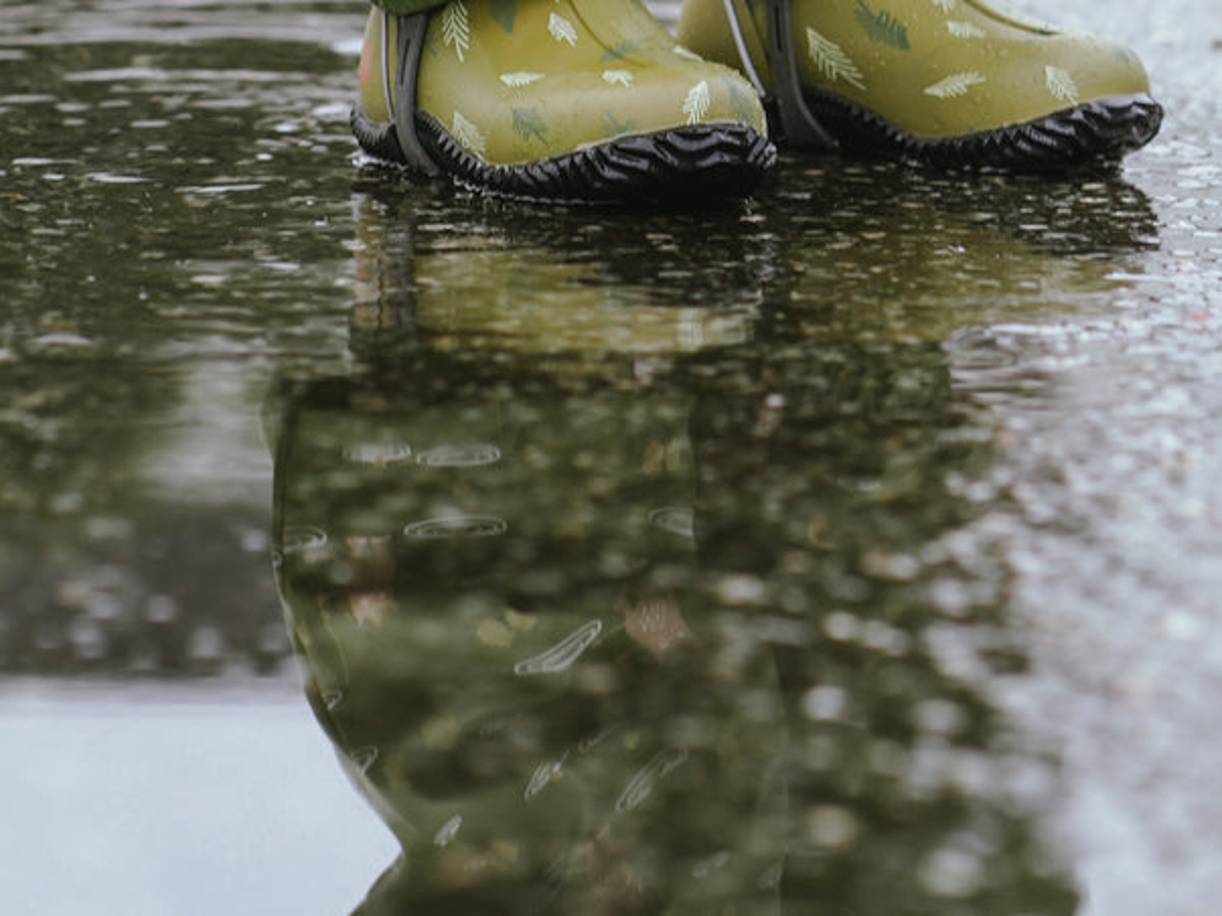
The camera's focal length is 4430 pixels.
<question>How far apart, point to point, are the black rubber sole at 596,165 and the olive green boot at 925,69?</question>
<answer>Roughly 0.16 m</answer>
